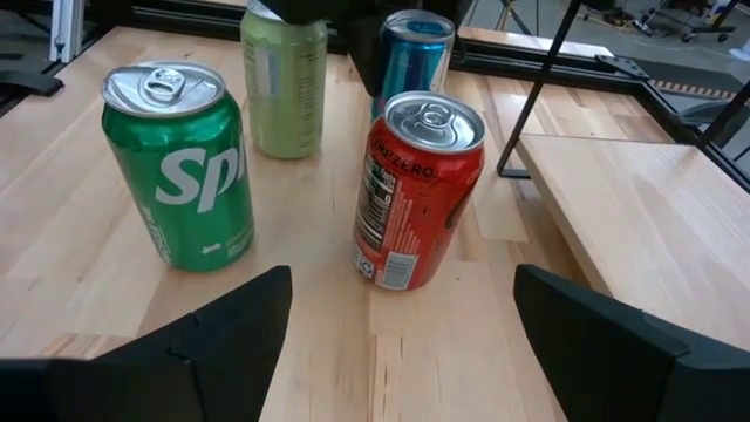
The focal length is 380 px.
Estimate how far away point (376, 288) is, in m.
0.266
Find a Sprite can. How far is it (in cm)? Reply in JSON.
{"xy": [170, 117], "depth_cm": 17.4}
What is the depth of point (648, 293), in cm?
23.7
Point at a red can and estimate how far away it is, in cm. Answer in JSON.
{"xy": [423, 151], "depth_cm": 18.3}
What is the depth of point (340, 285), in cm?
26.4
